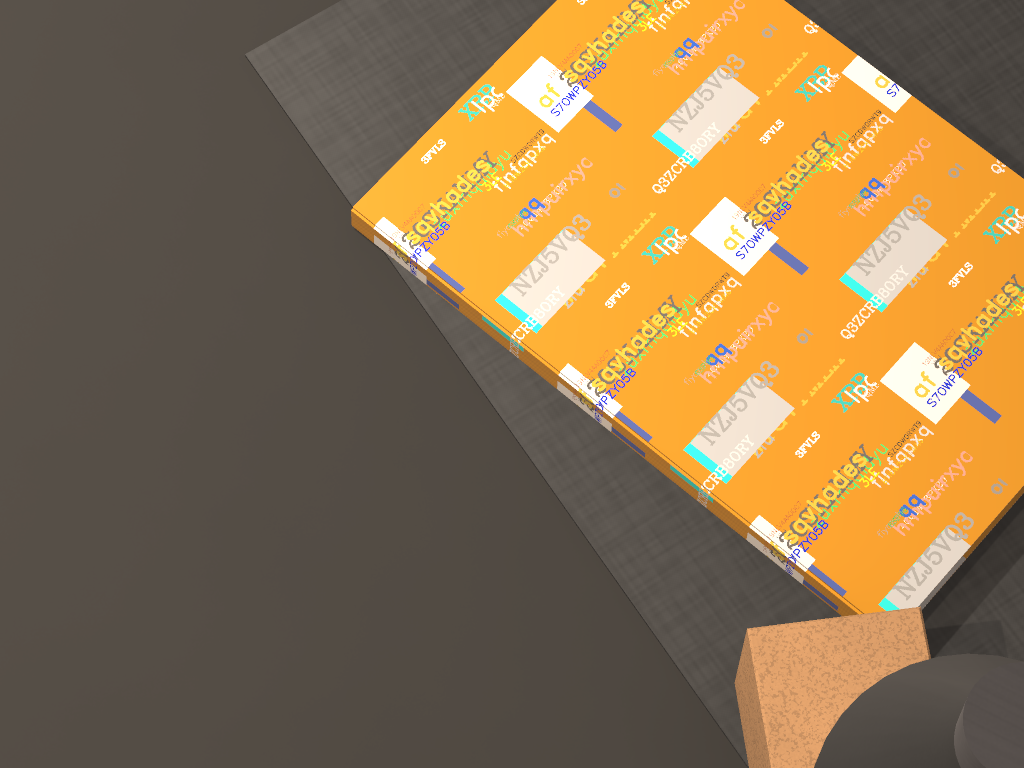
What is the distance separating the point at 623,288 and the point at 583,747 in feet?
0.52

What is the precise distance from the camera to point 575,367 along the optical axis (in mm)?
1190

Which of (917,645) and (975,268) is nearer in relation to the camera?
(917,645)

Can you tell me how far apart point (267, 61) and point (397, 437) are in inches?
5.89

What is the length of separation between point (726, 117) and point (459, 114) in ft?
0.30

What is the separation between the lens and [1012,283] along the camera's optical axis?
1.21 meters

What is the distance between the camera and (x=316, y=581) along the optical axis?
3.853ft

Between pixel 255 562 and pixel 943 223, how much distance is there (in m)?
0.26

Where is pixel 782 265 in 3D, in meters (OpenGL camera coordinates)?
(0.092, 0.040, -1.206)

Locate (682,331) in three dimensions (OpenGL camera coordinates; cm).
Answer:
(5.7, 1.8, -119.6)

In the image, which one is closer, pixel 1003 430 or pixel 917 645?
pixel 917 645

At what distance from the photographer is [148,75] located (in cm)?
124.8

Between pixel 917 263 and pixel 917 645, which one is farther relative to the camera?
pixel 917 263

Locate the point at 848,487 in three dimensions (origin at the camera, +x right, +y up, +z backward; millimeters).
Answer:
(111, -34, -1175)

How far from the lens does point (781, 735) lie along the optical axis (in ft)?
3.60

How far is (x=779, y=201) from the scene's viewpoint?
1.22 m

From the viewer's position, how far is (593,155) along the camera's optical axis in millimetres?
1222

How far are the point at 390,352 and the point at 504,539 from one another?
78 mm

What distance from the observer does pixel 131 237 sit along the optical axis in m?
1.22

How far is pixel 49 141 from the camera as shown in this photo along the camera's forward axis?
1237 mm

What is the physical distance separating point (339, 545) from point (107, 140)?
0.17 meters
